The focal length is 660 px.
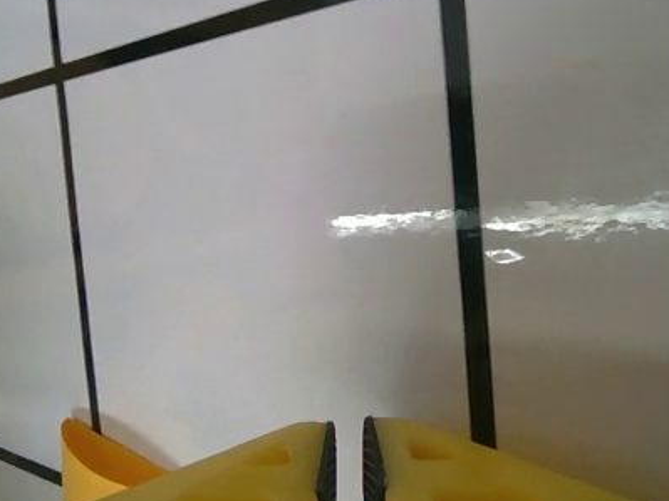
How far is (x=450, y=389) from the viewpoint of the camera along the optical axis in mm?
97

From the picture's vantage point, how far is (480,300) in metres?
0.092

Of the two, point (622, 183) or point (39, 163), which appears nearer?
point (622, 183)

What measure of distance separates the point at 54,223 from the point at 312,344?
0.266ft

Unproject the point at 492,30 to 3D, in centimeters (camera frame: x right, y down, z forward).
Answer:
(2.1, -2.9, 8.5)

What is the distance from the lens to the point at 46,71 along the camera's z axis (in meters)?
0.151

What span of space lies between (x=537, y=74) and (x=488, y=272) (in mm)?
27

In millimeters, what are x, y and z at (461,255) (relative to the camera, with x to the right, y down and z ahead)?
(18, 1, 93)

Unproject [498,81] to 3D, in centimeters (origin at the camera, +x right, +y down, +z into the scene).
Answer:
(2.2, -2.2, 8.6)

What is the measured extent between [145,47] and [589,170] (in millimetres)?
89

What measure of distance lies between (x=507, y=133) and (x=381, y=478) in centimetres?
4.6

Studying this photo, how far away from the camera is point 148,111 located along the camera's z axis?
0.428 ft

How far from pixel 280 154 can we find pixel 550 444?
6.0 cm

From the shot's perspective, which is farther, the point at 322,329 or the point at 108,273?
the point at 108,273

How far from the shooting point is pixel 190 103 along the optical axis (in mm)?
122

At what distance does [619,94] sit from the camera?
77 mm

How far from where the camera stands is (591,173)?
8.0cm

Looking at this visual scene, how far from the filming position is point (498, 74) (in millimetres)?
85

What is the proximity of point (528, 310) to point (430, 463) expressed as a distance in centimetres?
2.5

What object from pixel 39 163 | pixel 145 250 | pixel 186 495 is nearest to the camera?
pixel 186 495

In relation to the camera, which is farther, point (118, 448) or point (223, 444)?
point (118, 448)

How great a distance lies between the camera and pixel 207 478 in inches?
2.92

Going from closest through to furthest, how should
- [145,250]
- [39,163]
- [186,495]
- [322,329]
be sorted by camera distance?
1. [186,495]
2. [322,329]
3. [145,250]
4. [39,163]
